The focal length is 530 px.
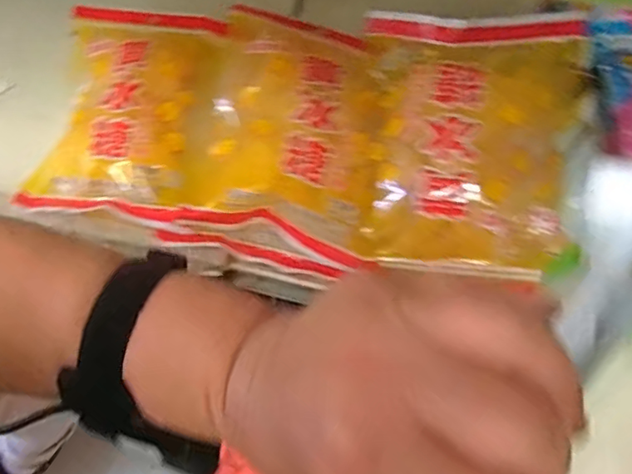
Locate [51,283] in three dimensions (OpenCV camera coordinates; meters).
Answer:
(-0.111, 0.020, 0.212)

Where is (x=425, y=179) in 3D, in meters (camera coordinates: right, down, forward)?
(0.074, -0.042, 0.393)

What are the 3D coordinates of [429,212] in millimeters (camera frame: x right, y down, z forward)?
(75, -19, 391)

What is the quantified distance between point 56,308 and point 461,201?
0.28 m

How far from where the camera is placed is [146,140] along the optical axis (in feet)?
1.35

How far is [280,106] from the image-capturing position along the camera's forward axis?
1.269 feet

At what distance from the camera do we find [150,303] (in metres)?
0.21

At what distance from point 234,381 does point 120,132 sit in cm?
28.3

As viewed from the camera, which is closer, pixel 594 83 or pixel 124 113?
pixel 124 113

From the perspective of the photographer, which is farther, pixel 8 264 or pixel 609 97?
pixel 609 97

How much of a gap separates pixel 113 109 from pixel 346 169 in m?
0.20

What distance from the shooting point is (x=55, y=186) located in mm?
409

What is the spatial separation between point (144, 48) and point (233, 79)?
91 millimetres

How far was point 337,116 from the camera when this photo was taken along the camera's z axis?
398mm

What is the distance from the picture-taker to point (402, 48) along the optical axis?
1.386 feet

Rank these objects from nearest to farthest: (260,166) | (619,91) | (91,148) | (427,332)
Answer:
(427,332) → (260,166) → (91,148) → (619,91)

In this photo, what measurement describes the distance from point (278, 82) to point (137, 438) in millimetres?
260

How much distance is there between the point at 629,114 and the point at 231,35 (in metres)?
0.31

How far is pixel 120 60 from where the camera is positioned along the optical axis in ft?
1.41

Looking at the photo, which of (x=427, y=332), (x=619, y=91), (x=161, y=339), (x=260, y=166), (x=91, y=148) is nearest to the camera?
(x=427, y=332)

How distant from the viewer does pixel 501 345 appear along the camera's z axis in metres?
0.16

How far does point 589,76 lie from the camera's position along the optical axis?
476 mm

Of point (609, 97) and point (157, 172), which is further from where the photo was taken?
point (609, 97)
